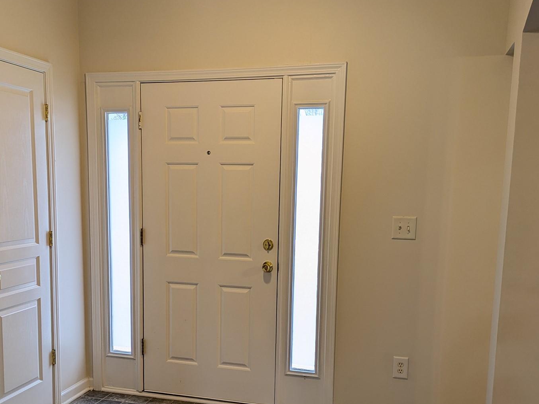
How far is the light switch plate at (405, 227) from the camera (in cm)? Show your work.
Endpoints: (392, 228), (416, 228)
Actual size ≈ 14.1 cm
Size in pixels = 416 - 392 = 24 px
Focal length ≈ 590 px
Depth = focal length * actual size / size in pixels = 590 * 14.1 / 24 = 346.6 cm
